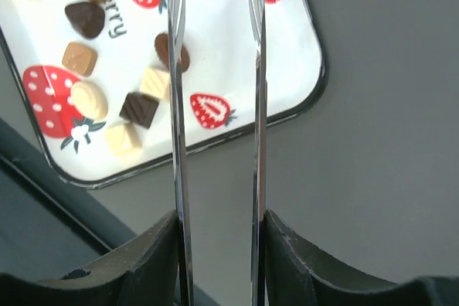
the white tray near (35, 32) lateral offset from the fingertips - 7 in left
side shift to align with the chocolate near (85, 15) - 5 in left
